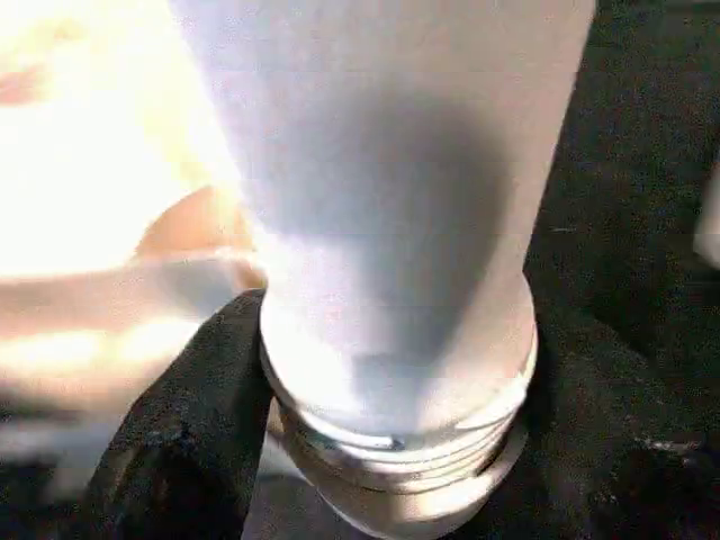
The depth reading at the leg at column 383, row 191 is 45 mm.
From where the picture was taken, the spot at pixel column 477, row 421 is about 76 mm away.
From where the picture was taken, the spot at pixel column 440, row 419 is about 74 mm away.
